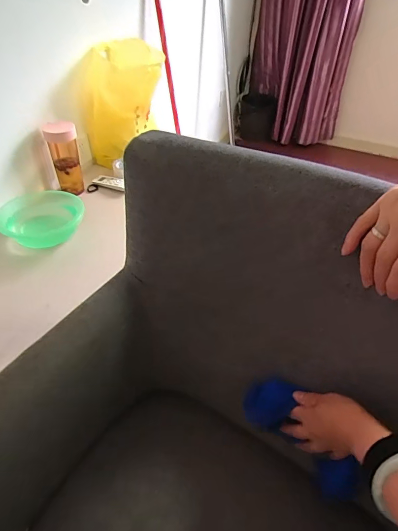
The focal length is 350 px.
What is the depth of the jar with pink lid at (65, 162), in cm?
99.4
